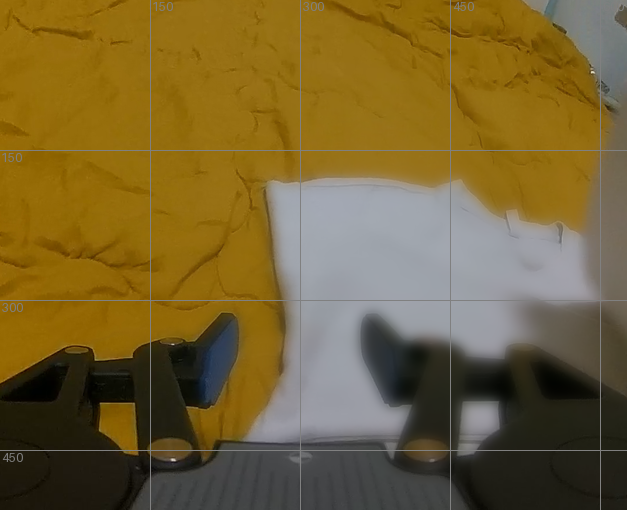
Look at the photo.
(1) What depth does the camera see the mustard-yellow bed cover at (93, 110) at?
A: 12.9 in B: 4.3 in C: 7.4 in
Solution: A
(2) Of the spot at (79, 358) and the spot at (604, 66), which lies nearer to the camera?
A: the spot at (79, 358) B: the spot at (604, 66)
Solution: A
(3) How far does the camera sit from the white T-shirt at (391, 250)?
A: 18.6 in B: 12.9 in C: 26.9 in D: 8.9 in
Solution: B
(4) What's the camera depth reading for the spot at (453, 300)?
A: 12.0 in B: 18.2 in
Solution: A
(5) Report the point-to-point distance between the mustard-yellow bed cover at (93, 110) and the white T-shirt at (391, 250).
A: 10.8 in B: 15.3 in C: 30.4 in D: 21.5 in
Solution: A
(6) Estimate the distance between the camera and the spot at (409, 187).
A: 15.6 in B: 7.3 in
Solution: A
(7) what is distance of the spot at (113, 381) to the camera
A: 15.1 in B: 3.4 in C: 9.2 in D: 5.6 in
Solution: B
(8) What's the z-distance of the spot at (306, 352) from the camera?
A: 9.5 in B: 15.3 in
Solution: A
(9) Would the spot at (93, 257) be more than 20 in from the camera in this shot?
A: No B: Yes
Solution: A
